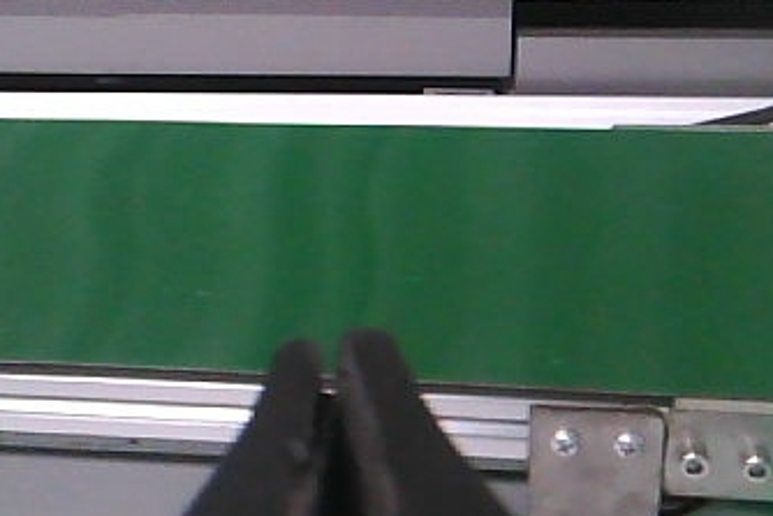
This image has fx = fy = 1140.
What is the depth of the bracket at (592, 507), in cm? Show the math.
Real span ≈ 3.2 cm
Opposite edges: (532, 504), (659, 512)
Span in pixels = √((659 − 532)² + (512 − 504)²) = 127 px
Distance = focal length × real span ÷ span in pixels = 1140 × 3.2 ÷ 127 = 28.7 cm
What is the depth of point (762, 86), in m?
0.607
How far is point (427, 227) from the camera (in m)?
0.364
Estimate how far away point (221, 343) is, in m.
0.316
